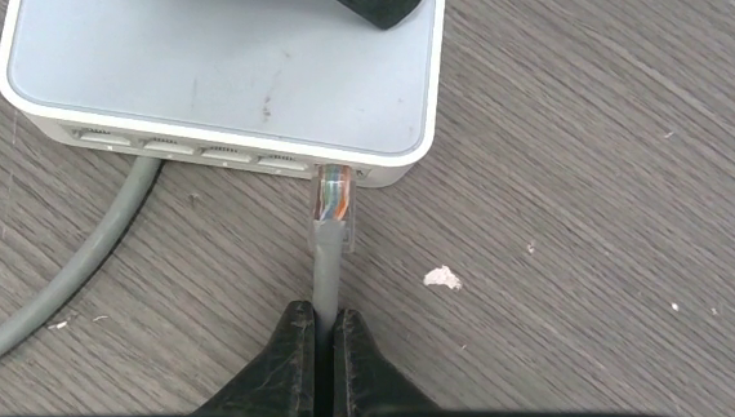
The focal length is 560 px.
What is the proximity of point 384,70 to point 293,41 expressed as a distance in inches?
0.89

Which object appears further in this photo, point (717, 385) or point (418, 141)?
point (717, 385)

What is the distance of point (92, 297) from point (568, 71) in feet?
0.50

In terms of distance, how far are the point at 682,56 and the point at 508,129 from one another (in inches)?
2.42

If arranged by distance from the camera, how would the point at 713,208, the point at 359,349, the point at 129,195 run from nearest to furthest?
the point at 359,349 < the point at 129,195 < the point at 713,208

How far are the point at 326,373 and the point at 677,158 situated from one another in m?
0.13

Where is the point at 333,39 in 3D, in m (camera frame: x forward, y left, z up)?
(0.135, 0.008, 0.040)

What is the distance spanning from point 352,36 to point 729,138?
12.1cm

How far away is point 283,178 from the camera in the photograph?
0.520 feet

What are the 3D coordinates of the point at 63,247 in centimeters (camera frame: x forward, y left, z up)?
(14.7, 8.3, -1.1)

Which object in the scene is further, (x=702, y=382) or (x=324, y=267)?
(x=702, y=382)

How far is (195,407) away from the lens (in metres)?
0.14

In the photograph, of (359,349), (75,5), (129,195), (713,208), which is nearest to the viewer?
(359,349)

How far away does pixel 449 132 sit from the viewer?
0.17m

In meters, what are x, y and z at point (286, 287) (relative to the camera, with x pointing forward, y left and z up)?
(0.151, 0.022, -0.022)

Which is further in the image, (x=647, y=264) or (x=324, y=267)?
(x=647, y=264)

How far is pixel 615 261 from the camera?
0.16 metres

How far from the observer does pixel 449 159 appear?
6.47 inches

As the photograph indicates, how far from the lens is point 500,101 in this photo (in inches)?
6.70

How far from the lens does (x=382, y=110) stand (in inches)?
5.31

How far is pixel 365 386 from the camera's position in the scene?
0.09m

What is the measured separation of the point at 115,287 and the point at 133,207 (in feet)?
0.07

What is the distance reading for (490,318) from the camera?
0.510 ft
